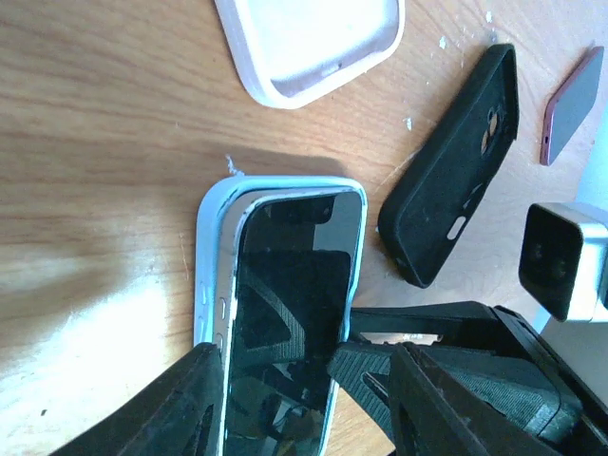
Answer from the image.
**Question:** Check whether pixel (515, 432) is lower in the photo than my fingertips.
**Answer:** yes

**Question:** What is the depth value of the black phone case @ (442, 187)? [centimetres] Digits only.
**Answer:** 22.2

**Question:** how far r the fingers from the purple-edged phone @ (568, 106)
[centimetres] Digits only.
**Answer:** 41.8

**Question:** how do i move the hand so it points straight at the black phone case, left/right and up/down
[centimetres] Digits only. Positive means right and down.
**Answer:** (8.2, -0.1)

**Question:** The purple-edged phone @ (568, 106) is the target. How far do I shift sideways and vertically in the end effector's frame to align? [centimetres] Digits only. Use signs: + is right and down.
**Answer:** (26.6, -2.8)

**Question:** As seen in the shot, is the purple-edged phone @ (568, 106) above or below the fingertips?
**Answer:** above

